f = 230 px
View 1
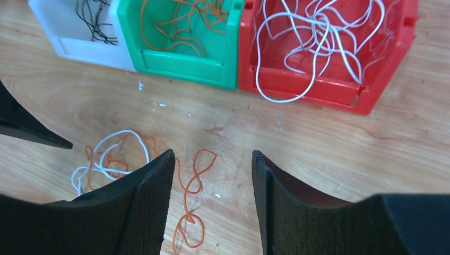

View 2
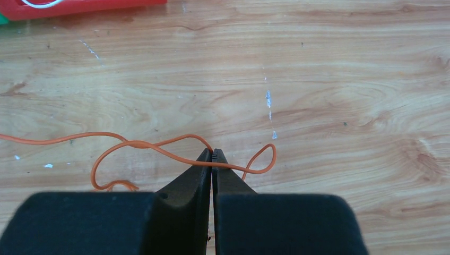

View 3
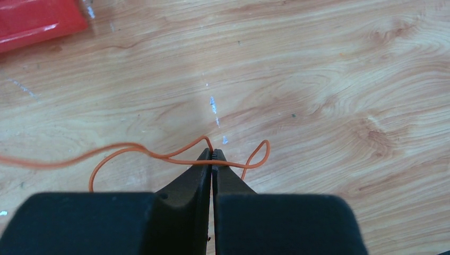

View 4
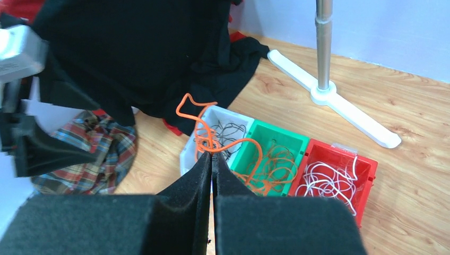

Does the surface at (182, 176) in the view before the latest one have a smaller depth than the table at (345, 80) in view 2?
Yes.
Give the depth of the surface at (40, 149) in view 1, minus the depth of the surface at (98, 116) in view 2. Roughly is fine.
125 mm.
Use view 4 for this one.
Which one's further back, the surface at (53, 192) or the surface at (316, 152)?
The surface at (53, 192).
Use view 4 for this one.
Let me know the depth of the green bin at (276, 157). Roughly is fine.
516 mm.
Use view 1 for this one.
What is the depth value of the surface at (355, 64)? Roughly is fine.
223 mm.
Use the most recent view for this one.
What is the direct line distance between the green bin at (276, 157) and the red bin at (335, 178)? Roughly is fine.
126 mm.
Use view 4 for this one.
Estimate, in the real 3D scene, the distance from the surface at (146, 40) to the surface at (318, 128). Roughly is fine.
431 mm.
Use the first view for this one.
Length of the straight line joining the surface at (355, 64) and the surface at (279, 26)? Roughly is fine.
90 mm.
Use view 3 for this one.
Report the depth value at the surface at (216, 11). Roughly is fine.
206 mm.
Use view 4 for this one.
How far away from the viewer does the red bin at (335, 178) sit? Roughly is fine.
457 mm.
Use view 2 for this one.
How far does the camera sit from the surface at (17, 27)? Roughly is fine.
197 mm.
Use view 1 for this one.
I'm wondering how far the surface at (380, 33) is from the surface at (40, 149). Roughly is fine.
420 mm.
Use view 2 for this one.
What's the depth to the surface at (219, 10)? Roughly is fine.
209 mm.
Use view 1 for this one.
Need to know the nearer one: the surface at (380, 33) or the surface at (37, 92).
The surface at (380, 33).
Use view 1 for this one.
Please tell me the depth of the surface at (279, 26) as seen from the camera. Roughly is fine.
253 mm.
